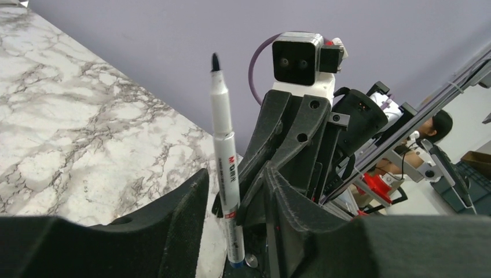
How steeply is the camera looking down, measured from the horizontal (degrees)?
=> About 24°
